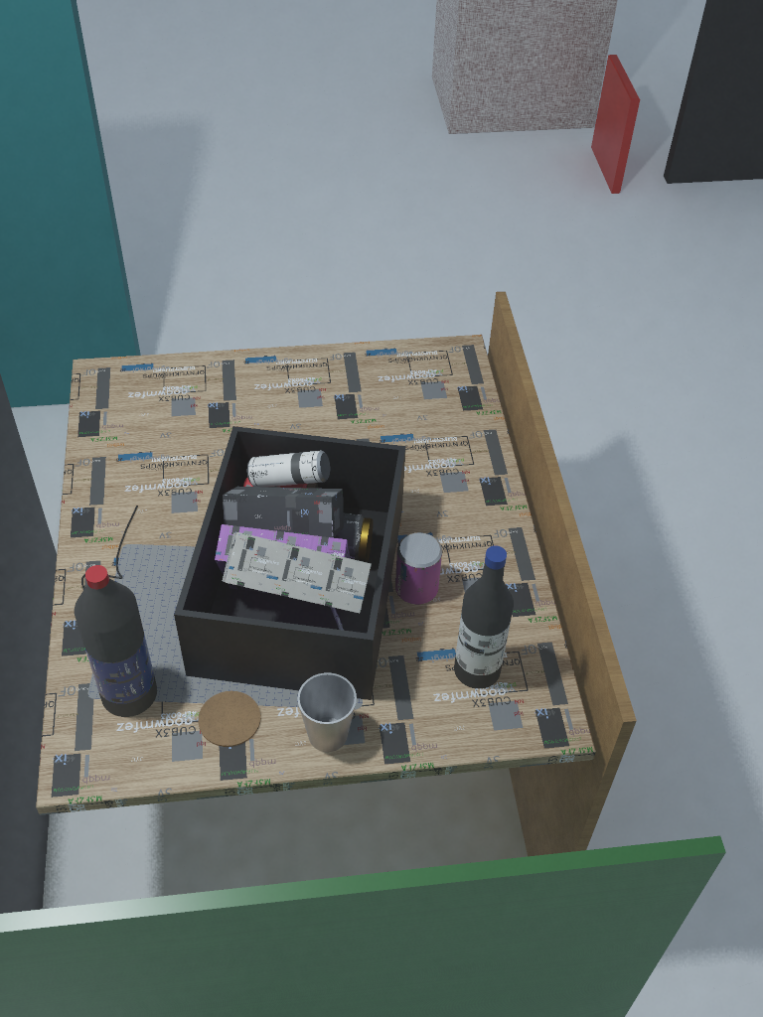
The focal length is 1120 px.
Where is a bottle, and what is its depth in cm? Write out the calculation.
Position in the image: (115, 645)
Edge pixels: (85, 649), (143, 631)
Span in pixels = √((143 - 85)² + (649 - 631)²) = 61 px
Physical span ≈ 8.5 cm
Distance from the camera = focal length × physical span / span in pixels = 1120 × 8.5 / 61 = 156.1 cm
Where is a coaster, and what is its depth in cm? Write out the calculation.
Position in the image: (228, 718)
Edge pixels: (198, 719), (259, 719)
Span in pixels = 259 - 198 = 61 px
Physical span ≈ 9.6 cm
Distance from the camera = focal length × physical span / span in pixels = 1120 × 9.6 / 61 = 176.3 cm
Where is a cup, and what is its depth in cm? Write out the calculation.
Position in the image: (327, 706)
Edge pixels: (327, 672), (327, 751)
Span in pixels = 751 - 672 = 79 px
Physical span ≈ 12.1 cm
Distance from the camera = focal length × physical span / span in pixels = 1120 × 12.1 / 79 = 171.5 cm
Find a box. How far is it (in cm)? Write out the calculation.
Position in the image: (285, 509)
Edge pixels: (222, 509), (343, 513)
Span in pixels = √((343 - 222)² + (513 - 509)²) = 121 px
Physical span ≈ 20.0 cm
Distance from the camera = focal length × physical span / span in pixels = 1120 × 20.0 / 121 = 185.1 cm
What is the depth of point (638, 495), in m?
3.101
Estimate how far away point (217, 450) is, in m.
2.130
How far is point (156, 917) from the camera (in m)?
1.210
